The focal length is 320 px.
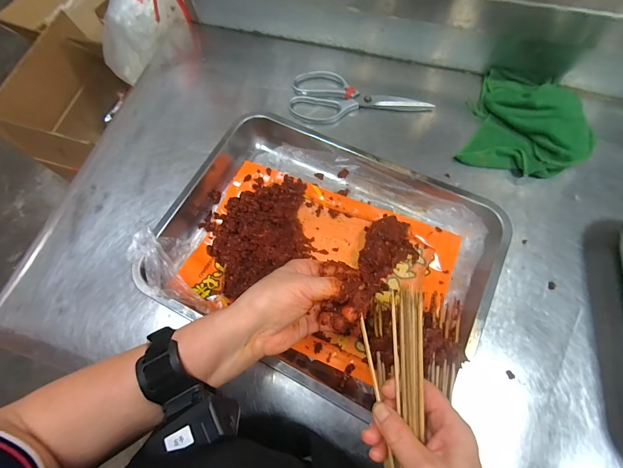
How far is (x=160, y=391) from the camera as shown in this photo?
0.24m

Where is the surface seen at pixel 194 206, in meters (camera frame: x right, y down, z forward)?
(-0.165, -0.039, 0.444)

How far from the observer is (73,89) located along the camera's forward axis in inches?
42.27

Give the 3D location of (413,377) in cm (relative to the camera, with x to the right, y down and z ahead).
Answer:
(8.5, 11.9, 26.2)

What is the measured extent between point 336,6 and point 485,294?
472 millimetres

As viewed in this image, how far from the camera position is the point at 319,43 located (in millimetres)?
558

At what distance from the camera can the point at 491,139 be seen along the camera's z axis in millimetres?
471

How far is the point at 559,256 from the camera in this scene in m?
0.41

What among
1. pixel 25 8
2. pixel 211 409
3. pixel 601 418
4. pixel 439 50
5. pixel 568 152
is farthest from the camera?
pixel 25 8

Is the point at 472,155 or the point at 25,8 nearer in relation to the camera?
the point at 472,155

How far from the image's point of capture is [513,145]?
468 millimetres

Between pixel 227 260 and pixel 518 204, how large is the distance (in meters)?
0.41

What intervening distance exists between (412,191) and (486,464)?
312mm

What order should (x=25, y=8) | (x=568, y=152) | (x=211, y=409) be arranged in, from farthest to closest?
(x=25, y=8), (x=568, y=152), (x=211, y=409)

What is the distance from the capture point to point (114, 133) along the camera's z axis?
50.5 cm

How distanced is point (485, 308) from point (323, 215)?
0.737 feet

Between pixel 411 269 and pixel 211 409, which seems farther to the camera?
pixel 411 269

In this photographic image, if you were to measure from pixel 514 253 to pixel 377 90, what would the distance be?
0.36 meters

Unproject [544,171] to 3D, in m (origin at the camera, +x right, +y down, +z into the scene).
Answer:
(0.325, -0.088, 0.441)

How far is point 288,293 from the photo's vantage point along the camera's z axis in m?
0.26

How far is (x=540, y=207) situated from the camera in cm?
44.0

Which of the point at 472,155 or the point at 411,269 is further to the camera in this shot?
the point at 472,155

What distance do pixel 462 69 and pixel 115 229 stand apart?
602mm
